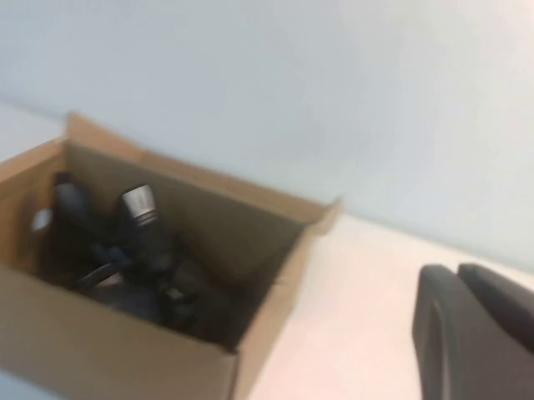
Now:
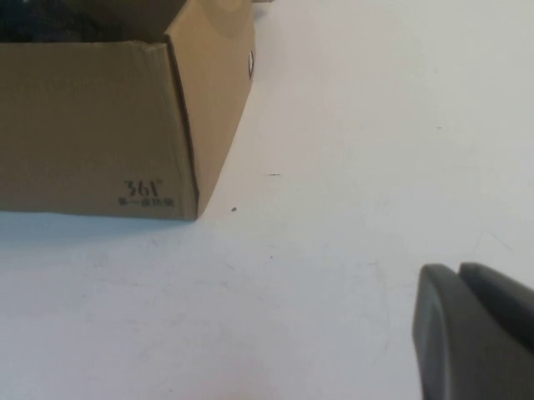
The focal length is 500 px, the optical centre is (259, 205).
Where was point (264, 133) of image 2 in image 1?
[289, 379]
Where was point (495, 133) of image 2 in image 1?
out of view
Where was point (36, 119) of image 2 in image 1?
[129, 357]
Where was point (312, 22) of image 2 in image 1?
[352, 262]
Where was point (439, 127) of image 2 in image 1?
out of view
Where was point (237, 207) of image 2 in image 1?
out of view
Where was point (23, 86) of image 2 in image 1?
[131, 338]
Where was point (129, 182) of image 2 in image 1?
out of view
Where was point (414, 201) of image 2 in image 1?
out of view
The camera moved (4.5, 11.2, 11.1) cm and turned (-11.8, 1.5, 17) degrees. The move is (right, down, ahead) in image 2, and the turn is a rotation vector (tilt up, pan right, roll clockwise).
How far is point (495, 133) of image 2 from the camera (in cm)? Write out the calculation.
Same point in image 1: out of view, so can't triangulate
Depth by eye ≈ 39.3 cm
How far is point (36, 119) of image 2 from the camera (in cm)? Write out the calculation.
Same point in image 1: (129, 357)
Lens distortion: small
With the camera's turn undone = (129, 357) rotated by (11.8, -1.5, -17) degrees = (155, 283)
Shift in y = 283 - 119 = 164 px
Pixels from centre = 283 - 205 = 78 px
Depth = (focal length × move down - pixels from centre × move ahead) / shift = (500 × 11.2 - 78 × 11.1) / 164 = (5600 - 865.8) / 164 = 4734.2 / 164 = 28.9 cm
